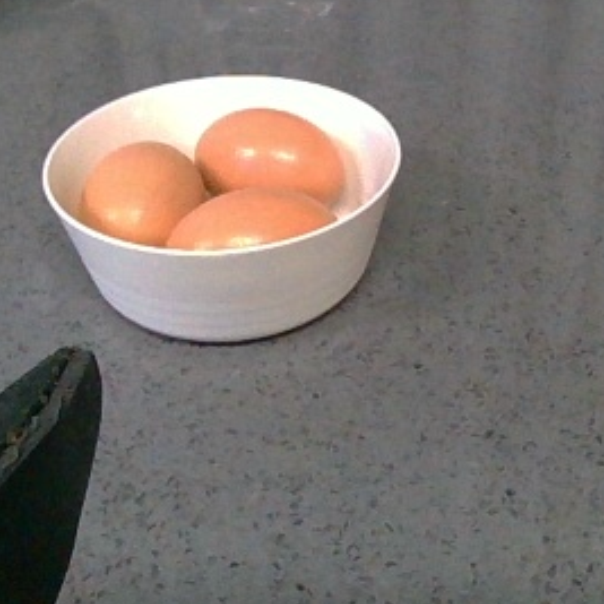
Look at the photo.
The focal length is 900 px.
Is the white bowl at (236, 295) skinnier than 8.6 inches?
Answer: Yes
Toward the white bowl at (236, 295), does the top egg at (252, 148) need to move up or down in the image?
Answer: Down
